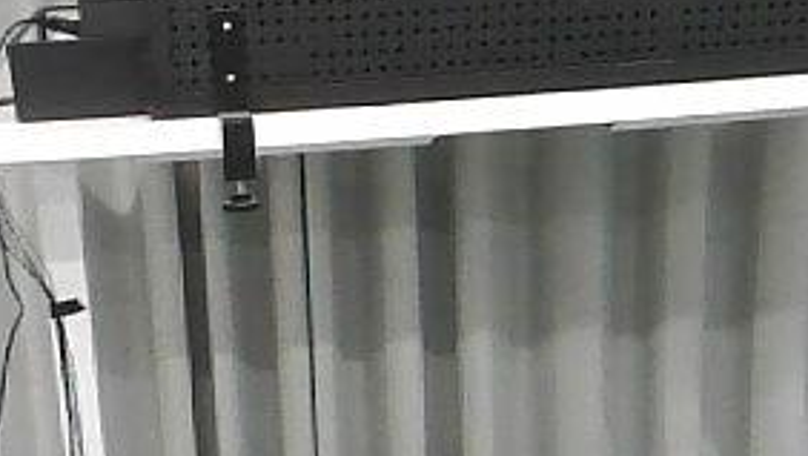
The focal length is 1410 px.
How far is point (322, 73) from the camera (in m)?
1.30
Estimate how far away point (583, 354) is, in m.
2.13
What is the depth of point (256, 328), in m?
2.11
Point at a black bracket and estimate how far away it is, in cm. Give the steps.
Position in the image: (230, 61)
Endpoints: (226, 11), (241, 212)
Span in pixels = sqrt((241 - 226)^2 + (212 - 11)^2) = 202 px
True span ≈ 17.9 cm
Depth = focal length * true span / span in pixels = 1410 * 17.9 / 202 = 124.9 cm
